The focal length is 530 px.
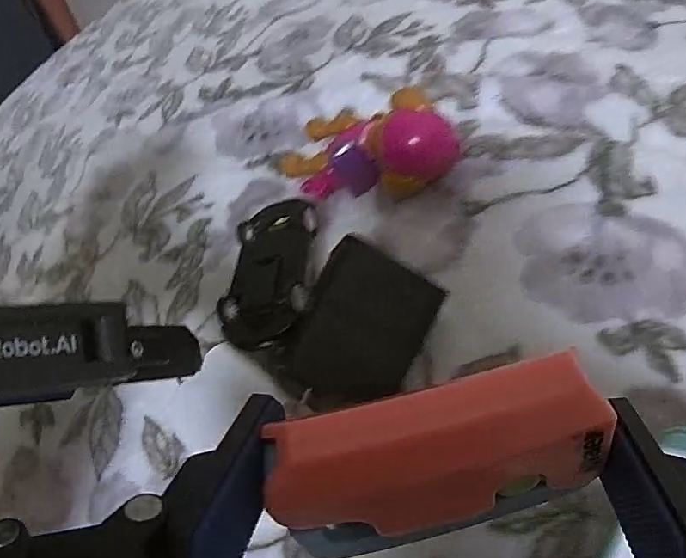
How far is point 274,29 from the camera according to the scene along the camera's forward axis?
0.409 metres

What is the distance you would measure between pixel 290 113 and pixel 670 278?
22.7 cm

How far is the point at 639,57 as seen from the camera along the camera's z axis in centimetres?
24.6

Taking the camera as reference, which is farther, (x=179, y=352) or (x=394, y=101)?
(x=394, y=101)

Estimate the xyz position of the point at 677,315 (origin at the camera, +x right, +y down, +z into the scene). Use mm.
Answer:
(120, 14, 163)

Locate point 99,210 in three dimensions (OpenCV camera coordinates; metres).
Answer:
(-0.169, -0.045, 0.335)

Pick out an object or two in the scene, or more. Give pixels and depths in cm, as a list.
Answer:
- flat coral-red plastic block [437,451]: 9.2 cm
- small black toy car [270,279]: 20.6 cm
- black square plastic box [369,322]: 17.2 cm

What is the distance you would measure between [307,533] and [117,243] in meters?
0.254

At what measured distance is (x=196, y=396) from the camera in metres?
0.216

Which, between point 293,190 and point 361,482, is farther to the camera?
point 293,190

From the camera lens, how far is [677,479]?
0.237 feet

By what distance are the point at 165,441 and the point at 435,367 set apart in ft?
0.394

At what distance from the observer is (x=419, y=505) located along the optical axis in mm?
96

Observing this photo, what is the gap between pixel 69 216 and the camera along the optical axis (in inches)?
13.74

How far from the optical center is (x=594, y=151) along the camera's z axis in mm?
214

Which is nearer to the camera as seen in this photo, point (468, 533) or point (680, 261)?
point (468, 533)

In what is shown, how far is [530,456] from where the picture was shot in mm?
91

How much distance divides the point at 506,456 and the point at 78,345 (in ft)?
0.329
